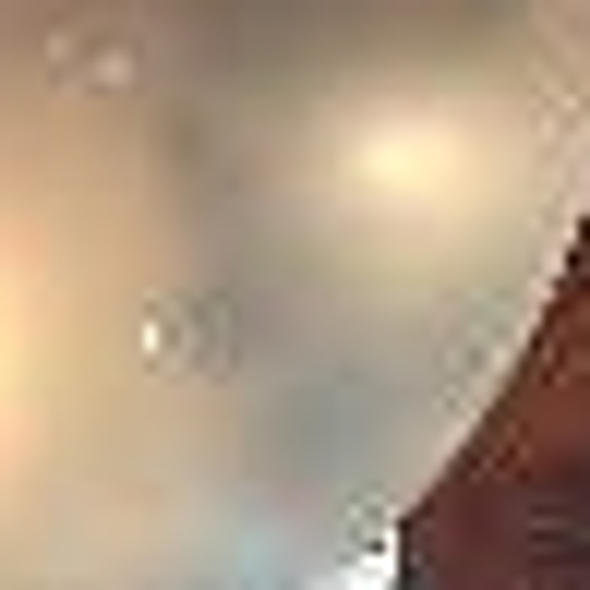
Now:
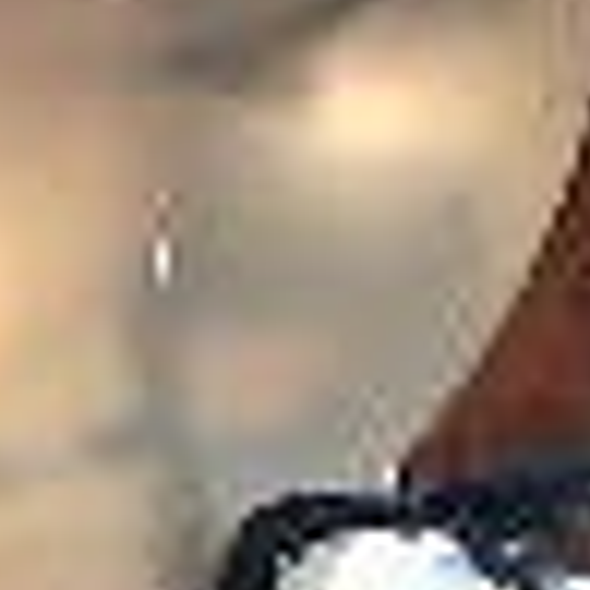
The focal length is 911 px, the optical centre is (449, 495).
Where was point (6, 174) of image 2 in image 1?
[11, 246]
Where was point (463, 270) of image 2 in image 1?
[458, 338]
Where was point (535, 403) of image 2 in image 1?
[551, 454]
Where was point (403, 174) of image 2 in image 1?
[399, 245]
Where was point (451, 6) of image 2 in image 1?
[451, 80]
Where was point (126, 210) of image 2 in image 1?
[126, 281]
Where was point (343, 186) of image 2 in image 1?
[339, 257]
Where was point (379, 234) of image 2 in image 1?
[374, 304]
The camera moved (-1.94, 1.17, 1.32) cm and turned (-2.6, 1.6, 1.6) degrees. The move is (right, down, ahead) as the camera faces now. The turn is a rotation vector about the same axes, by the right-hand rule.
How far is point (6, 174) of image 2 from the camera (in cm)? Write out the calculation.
Same point in image 1: (11, 246)
Lens distortion: too large to triangulate
Depth by eye ≈ 31.5 cm
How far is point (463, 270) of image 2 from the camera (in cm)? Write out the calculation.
Same point in image 1: (458, 338)
Lens distortion: small
Corrected for the turn = (458, 338) rotated by (2.6, -1.6, -1.6) degrees = (428, 295)
Disparity in x = 428 − 463 = -35 px
Pixels from centre = 428 − 449 = -21 px
Depth = (focal length × move right − pixels from centre × move ahead) / disparity = (911 × (-1.94) − (-21) × 1.32) / (-35) = (-1767.34 − (-27.72)) / (-35) = -1739.62 / (-35) = 49.7 cm
